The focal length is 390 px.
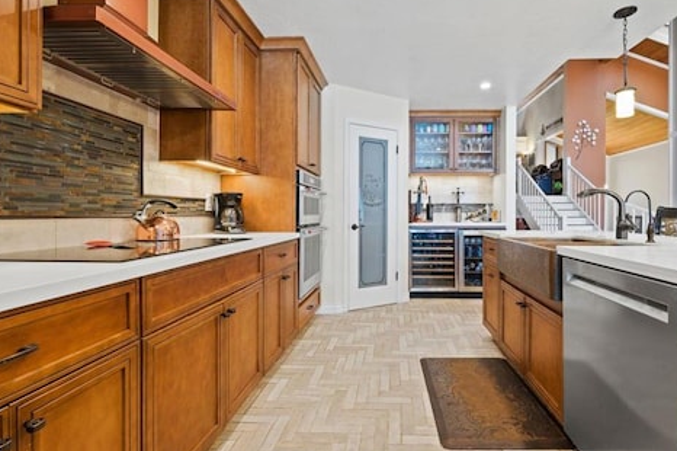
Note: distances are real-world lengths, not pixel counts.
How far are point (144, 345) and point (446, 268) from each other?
436 centimetres

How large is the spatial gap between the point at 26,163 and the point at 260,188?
184 cm

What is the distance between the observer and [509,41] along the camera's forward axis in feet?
10.6

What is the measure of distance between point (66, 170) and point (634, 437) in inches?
93.6

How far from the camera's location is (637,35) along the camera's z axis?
3021mm

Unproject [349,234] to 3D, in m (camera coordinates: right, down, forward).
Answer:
(0.15, 0.11, 4.41)

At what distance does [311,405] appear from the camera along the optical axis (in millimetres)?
2205

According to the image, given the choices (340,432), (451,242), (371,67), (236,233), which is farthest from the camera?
(451,242)

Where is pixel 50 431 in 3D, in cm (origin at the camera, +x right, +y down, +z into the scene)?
(-64, 46, 95)

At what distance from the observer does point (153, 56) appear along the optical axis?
1.79 metres

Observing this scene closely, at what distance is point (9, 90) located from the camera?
128cm

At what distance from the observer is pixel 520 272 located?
213 cm

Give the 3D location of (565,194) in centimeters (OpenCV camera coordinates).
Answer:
(383, -52, 618)

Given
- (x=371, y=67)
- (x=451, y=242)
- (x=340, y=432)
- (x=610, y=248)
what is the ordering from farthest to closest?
(x=451, y=242)
(x=371, y=67)
(x=340, y=432)
(x=610, y=248)

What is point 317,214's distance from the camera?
13.1ft

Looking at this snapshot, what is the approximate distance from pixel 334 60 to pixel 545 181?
5.31 metres

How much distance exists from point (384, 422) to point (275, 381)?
854 mm

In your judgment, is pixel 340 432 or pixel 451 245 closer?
pixel 340 432

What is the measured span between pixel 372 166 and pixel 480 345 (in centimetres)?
241

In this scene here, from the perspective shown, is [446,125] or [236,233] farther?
[446,125]

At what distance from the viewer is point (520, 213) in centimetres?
604

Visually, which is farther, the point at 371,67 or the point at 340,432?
the point at 371,67

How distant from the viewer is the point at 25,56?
1.33 metres
